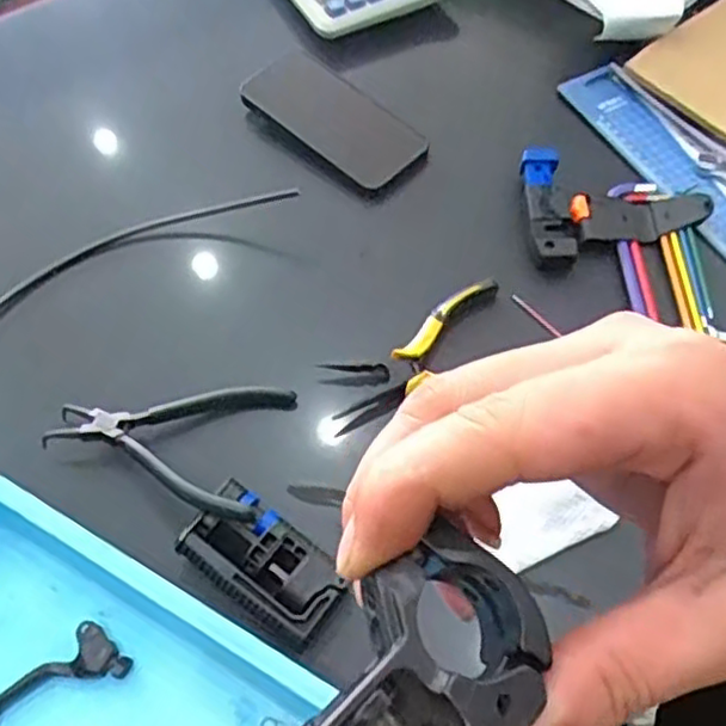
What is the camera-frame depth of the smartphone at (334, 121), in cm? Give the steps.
Edges: (259, 70), (401, 173)
Real span across the line of sight ≈ 14.8 cm
Span in the image = √((401 - 259)² + (173 - 70)²) = 175 px
Focal length ≈ 780 px
Depth = focal length · real span / span in the image = 780 · 14.8 / 175 = 66.0 cm
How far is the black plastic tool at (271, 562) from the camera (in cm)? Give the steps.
Edges: (200, 514), (324, 619)
Real span across the line of sight ≈ 9.7 cm
Span in the image = √((324 - 200)² + (619 - 514)²) = 162 px
Depth = focal length · real span / span in the image = 780 · 9.7 / 162 = 46.7 cm
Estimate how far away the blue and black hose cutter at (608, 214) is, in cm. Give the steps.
Edges: (527, 225), (710, 198)
Real span across the line of sight ≈ 14.5 cm
Span in the image = √((710 - 527)² + (225 - 198)²) = 185 px
Depth = focal length · real span / span in the image = 780 · 14.5 / 185 = 61.1 cm
